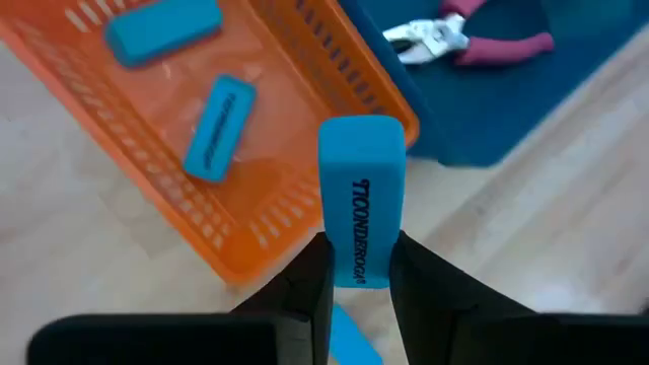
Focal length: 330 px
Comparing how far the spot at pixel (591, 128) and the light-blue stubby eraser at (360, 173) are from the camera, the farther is the spot at pixel (591, 128).
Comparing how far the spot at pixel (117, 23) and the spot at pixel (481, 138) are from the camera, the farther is the spot at pixel (481, 138).
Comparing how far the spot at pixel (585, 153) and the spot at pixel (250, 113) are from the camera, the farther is the spot at pixel (585, 153).
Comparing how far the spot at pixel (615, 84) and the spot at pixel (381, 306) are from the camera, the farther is the spot at pixel (615, 84).
